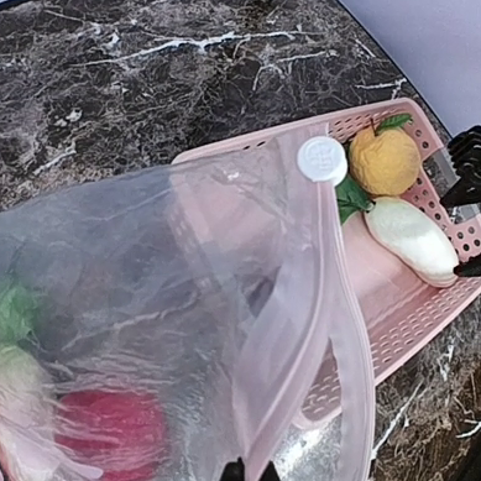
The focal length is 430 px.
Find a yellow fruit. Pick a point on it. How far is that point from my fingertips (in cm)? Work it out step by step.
Where the fingertips would meet: pixel (250, 477), depth ≈ 9.2 cm
Yellow fruit: pixel (390, 161), depth ≈ 39.0 cm
Ahead = object depth − fingertip depth = 39.0 − 9.2 = 29.8 cm
Right of the fingertips ≈ 14.4 cm
Down from the fingertips ≈ -14.3 cm
Distance = √(ahead² + right² + down²) = √(29.8² + 14.4² + (-14.3)²) = 36.1 cm
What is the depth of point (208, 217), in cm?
32.5
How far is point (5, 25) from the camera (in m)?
0.352
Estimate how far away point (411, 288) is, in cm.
43.1
